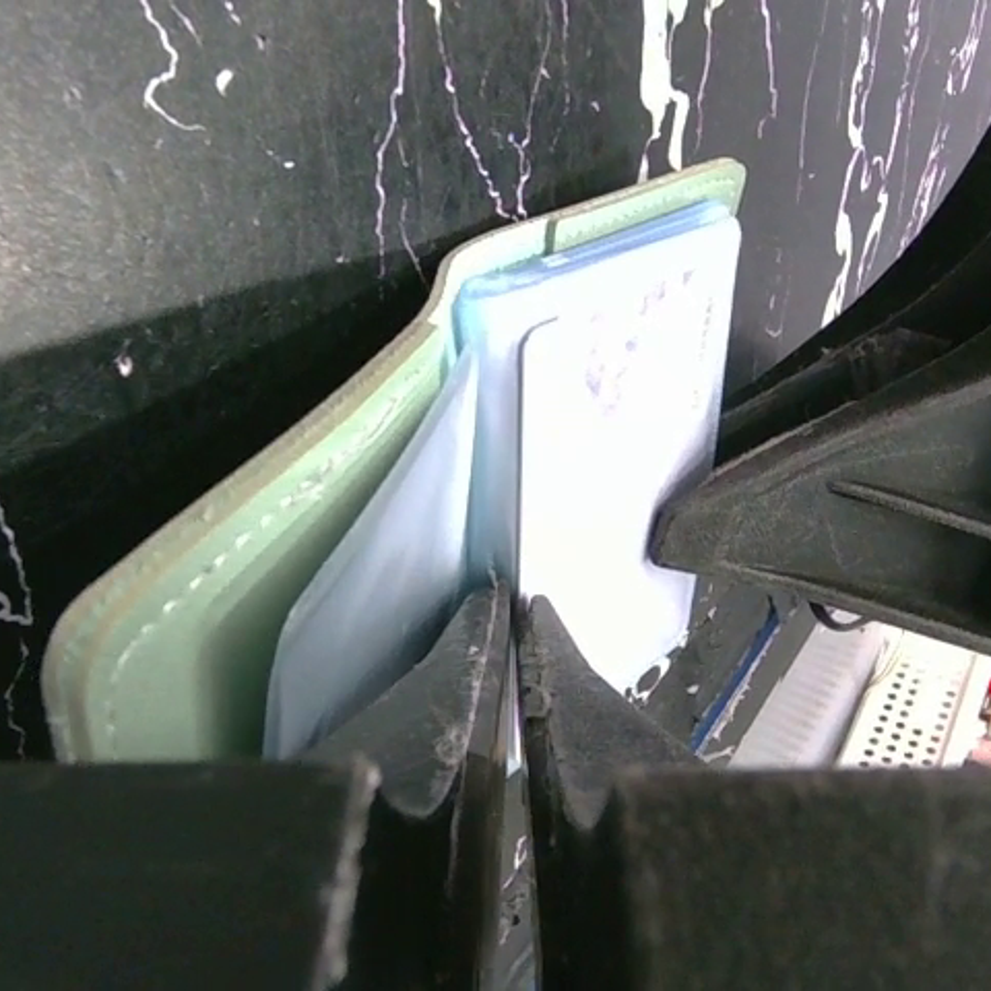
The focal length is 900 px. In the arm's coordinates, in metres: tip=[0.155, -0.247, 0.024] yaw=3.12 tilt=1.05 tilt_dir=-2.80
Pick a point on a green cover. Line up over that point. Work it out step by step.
Green cover: at (162, 641)
Going straight down, the gripper lands at: (457, 588)
Error right in the image ≈ -0.057 m
Error up in the image ≈ 0.031 m (as if seen from straight overhead; perspective puts the point's pixel below the landing spot)
Image right, in the arm's axes = (cos(yaw), sin(yaw)) = (cos(3.12), sin(3.12)) = (-1.000, 0.022)
Image up, in the arm's axes = (-sin(yaw), cos(yaw)) = (-0.022, -1.000)
Move = error right · image right + error up · image up = -0.057 · (-1.000, 0.022) + 0.031 · (-0.022, -1.000) = (0.056, -0.032) m
New position = tip + move = (0.155, -0.247) + (0.056, -0.032) = (0.211, -0.279) m
Length of the move = √(0.056² + (-0.032)²) = 0.064 m
Already lined up (within 0.02 m)? 0.064 ≥ 0.02, so no
